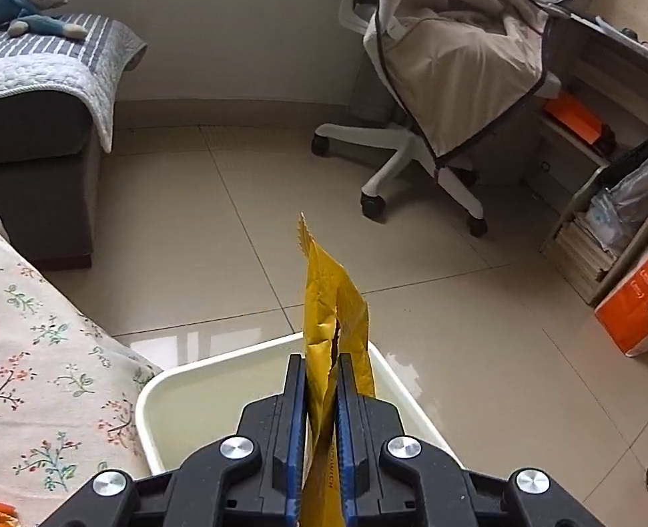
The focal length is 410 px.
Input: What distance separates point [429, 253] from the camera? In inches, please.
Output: Roughly 39.1 in from the viewpoint.
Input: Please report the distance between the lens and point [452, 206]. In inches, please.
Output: 47.6 in or so.
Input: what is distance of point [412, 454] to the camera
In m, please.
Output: Roughly 0.073 m.
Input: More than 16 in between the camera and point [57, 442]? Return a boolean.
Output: False
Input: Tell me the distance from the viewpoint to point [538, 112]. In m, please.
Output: 1.254 m.
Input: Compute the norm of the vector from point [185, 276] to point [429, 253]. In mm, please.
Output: approx 578 mm
